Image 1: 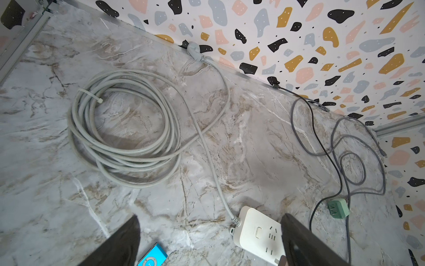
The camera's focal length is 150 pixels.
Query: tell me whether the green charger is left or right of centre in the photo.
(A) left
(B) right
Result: (B) right
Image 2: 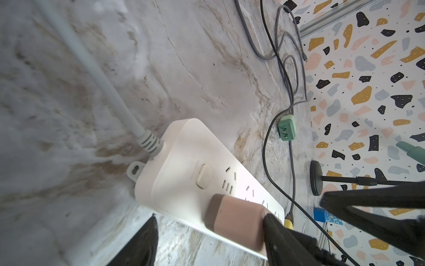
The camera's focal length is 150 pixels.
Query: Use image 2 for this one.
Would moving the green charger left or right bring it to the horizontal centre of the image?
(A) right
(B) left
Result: (B) left
